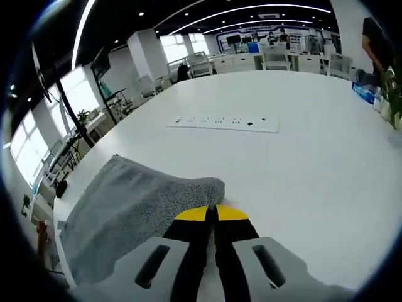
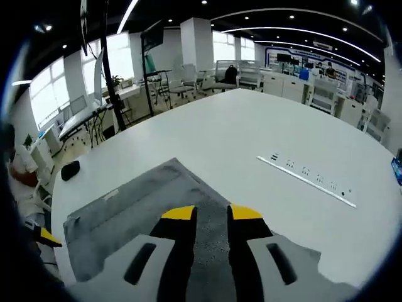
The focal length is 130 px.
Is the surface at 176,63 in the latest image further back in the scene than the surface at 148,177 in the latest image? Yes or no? Yes
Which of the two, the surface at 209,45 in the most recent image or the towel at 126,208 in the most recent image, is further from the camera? The surface at 209,45 in the most recent image
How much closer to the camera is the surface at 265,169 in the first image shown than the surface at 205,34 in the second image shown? 294.5 cm
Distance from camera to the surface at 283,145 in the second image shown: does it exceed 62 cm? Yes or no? No
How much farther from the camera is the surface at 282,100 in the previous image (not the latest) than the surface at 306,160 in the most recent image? 4.6 cm
